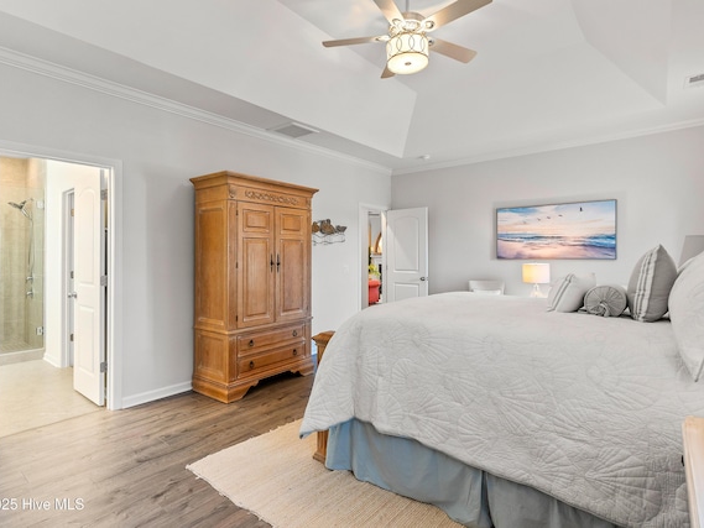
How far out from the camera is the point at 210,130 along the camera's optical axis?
155 inches

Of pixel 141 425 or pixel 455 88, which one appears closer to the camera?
pixel 141 425

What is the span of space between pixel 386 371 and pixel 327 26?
2928mm

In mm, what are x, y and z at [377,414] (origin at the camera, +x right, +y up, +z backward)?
(133, -754, -1984)

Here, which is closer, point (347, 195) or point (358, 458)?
point (358, 458)

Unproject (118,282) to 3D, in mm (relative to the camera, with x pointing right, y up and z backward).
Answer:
(-1902, -152, -3336)

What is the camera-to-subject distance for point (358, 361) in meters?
2.11

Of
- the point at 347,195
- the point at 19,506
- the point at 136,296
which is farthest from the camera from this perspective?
the point at 347,195

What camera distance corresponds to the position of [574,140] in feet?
15.2

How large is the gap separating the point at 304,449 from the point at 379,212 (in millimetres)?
4251

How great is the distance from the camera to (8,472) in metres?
2.36

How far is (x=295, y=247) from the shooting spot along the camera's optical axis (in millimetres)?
4084

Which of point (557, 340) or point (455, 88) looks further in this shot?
point (455, 88)

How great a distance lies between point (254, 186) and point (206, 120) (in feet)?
2.86

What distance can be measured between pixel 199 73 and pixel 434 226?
150 inches

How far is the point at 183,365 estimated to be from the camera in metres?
3.75

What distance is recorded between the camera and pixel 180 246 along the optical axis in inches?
147

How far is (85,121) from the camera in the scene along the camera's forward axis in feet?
10.3

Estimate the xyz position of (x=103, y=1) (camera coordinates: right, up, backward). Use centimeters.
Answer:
(-153, 162, -252)

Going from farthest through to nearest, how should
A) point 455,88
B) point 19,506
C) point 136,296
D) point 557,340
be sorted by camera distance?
1. point 455,88
2. point 136,296
3. point 19,506
4. point 557,340

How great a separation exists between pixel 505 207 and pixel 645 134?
1.67 meters

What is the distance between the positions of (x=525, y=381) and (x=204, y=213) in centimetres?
308

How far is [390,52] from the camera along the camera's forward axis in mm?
2788
